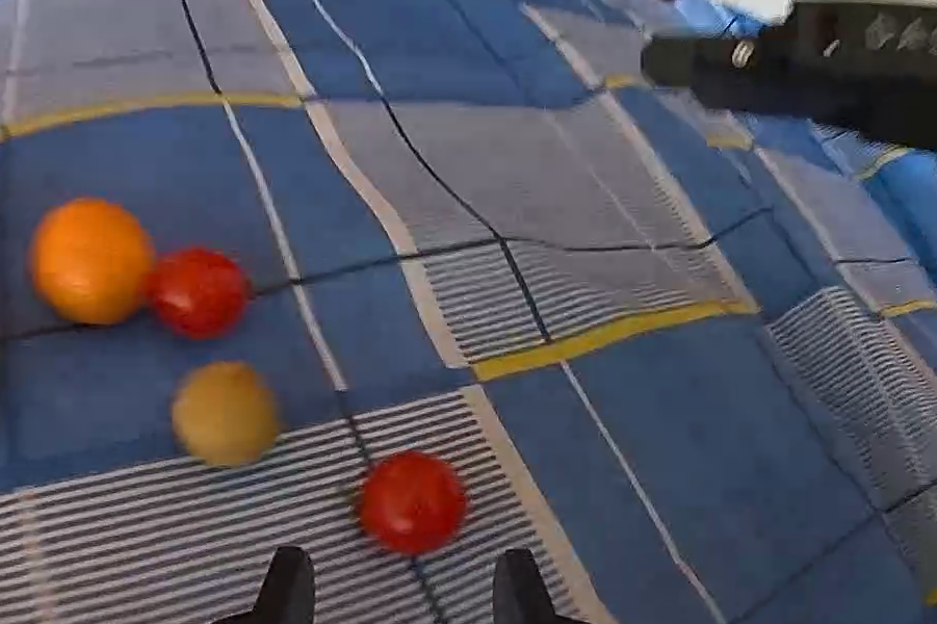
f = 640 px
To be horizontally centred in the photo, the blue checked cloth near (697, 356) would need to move left.
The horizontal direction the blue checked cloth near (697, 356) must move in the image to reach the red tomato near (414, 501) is left.
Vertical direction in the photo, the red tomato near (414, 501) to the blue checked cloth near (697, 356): up.
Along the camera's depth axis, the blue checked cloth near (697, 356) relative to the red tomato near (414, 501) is farther.
